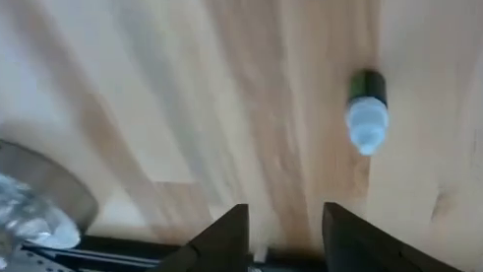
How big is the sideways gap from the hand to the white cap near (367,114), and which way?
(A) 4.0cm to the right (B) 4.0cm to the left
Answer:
A
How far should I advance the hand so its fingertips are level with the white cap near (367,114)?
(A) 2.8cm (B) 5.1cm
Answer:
B
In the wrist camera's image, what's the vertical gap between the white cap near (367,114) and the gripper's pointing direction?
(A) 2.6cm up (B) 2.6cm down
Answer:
A
